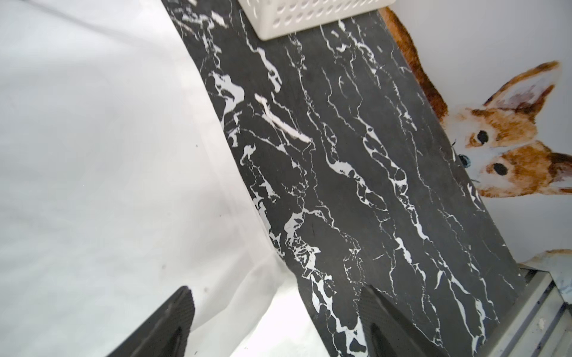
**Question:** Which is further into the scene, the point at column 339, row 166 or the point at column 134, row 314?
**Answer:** the point at column 339, row 166

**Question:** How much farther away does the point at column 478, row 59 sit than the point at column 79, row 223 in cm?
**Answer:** 11.4 centimetres

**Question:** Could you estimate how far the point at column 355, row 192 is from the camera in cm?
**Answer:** 21.8 centimetres

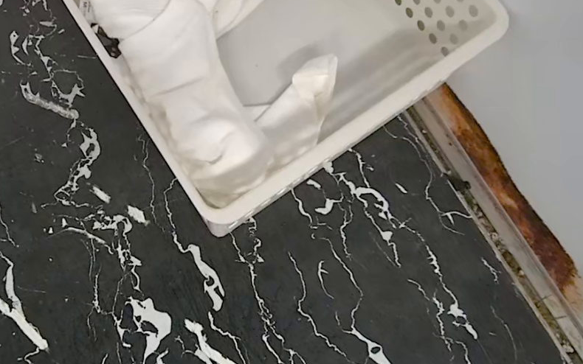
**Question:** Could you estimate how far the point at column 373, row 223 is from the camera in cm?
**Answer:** 40.6 centimetres

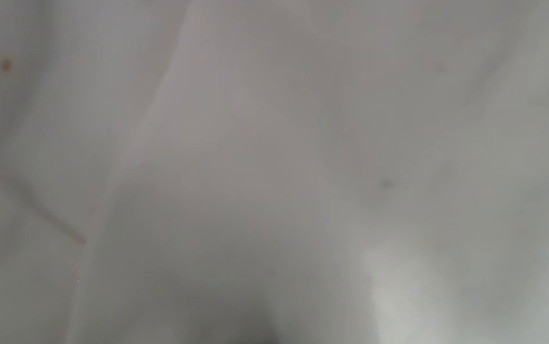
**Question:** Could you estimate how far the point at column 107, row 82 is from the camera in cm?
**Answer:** 7.1 centimetres

